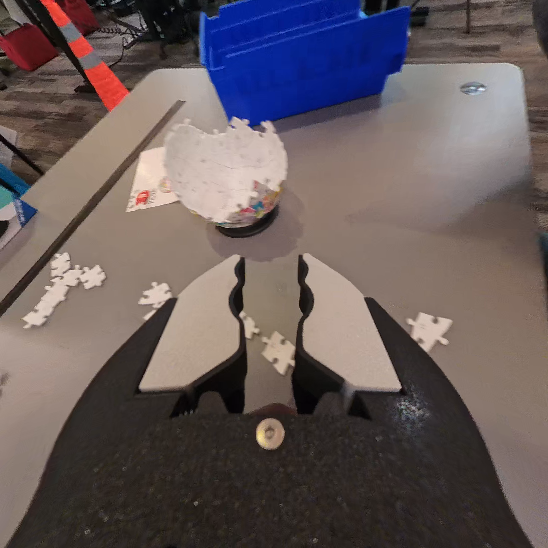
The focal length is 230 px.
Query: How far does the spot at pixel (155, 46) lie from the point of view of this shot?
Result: The distance between the camera and the spot at pixel (155, 46) comes out to 249.6 cm.
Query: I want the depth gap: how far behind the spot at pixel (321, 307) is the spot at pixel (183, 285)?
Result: Measured from the camera, the spot at pixel (183, 285) sits behind the spot at pixel (321, 307) by 19.0 cm.
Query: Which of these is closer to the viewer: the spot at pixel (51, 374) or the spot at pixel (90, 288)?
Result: Out of the spot at pixel (51, 374) and the spot at pixel (90, 288), closest to the camera is the spot at pixel (51, 374).
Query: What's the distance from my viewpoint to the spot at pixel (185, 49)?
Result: In camera coordinates, the spot at pixel (185, 49) has a depth of 232.4 cm.
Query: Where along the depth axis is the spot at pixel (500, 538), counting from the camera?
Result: The distance from the camera to the spot at pixel (500, 538) is 3.9 cm.
